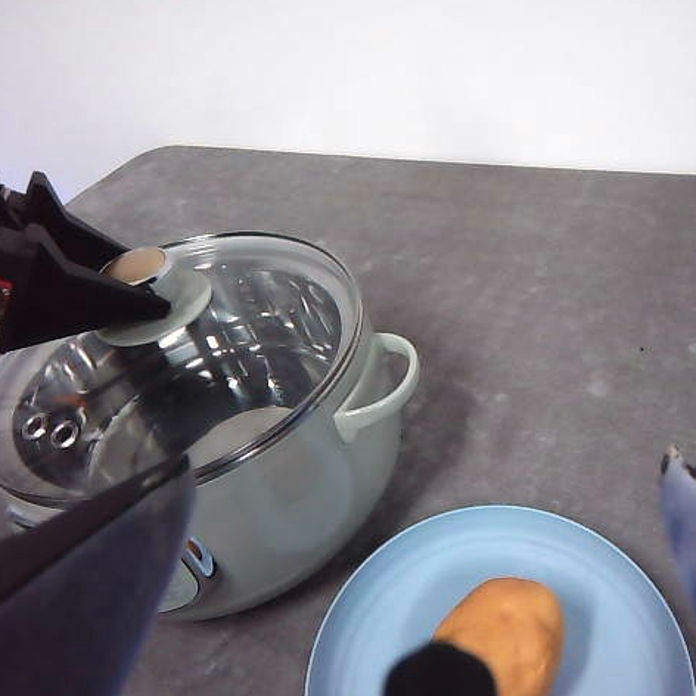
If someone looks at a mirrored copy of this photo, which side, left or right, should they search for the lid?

Right

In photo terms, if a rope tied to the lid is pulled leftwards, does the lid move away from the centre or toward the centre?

Away from the centre

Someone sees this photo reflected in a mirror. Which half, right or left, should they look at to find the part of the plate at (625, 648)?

Left

